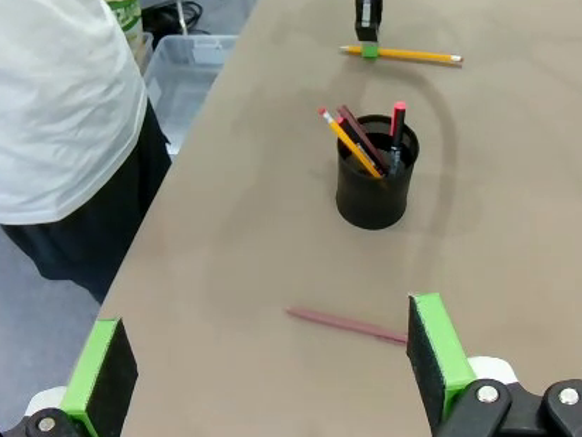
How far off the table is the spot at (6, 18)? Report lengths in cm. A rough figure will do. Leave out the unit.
22

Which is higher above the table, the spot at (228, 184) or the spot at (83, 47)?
spot at (83, 47)

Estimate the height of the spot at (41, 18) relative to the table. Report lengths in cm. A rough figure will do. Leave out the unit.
19

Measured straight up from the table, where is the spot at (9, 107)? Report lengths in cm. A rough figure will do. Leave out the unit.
12

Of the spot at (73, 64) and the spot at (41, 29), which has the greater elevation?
spot at (41, 29)

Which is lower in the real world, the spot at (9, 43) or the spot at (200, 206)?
spot at (200, 206)

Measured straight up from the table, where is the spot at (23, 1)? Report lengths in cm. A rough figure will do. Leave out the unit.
22

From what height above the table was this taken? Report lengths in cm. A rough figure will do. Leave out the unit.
50

